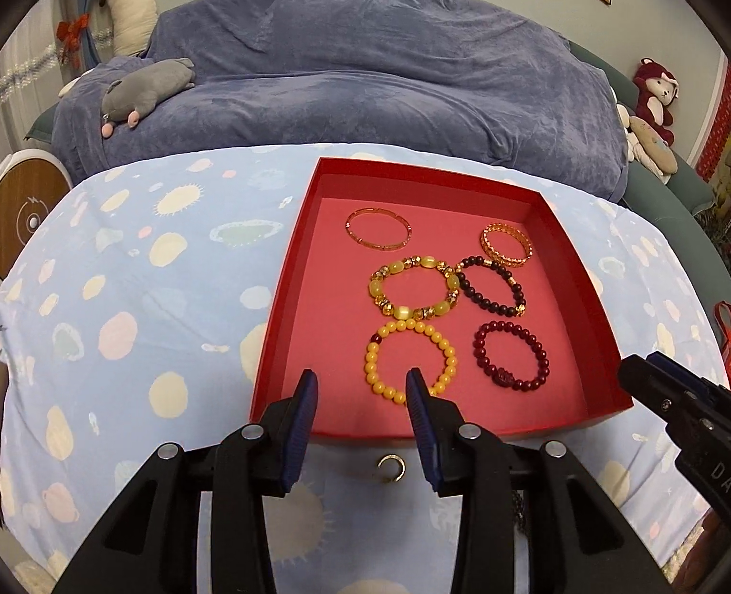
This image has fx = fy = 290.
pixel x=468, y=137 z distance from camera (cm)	72
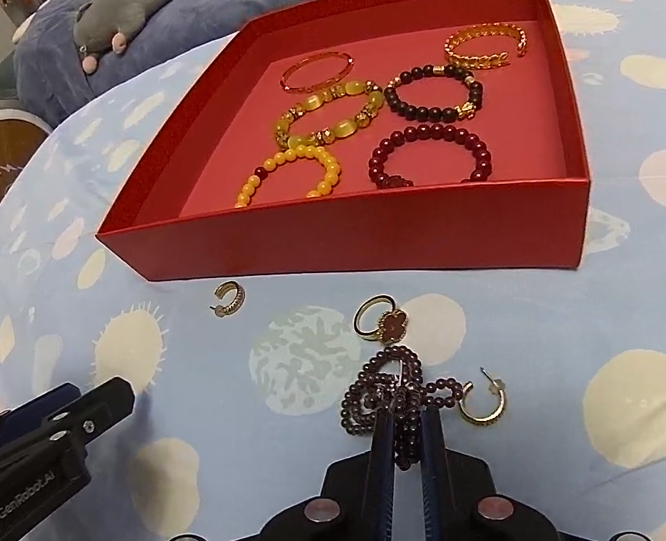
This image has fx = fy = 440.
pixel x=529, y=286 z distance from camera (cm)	16
